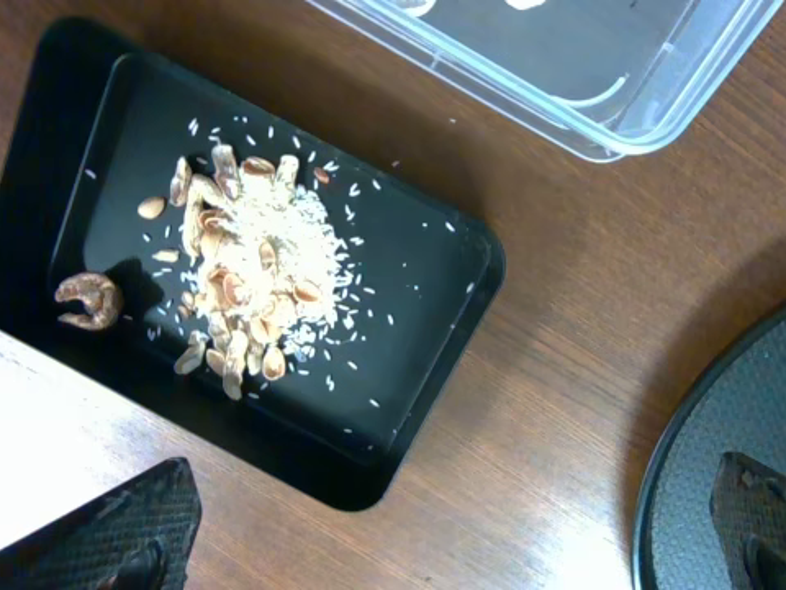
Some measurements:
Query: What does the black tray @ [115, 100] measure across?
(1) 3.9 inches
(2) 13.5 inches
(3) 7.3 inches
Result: (3) 7.3 inches
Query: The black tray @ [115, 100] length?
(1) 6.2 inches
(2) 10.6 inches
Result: (2) 10.6 inches
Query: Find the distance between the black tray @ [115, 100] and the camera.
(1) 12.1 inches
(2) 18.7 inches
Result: (1) 12.1 inches
